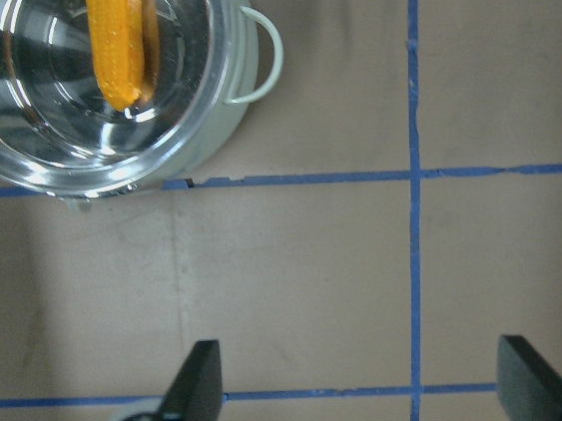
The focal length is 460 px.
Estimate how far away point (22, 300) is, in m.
0.488
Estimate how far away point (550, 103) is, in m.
0.461
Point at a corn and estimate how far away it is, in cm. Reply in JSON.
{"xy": [117, 27], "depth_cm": 37.1}
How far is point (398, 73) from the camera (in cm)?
45.9
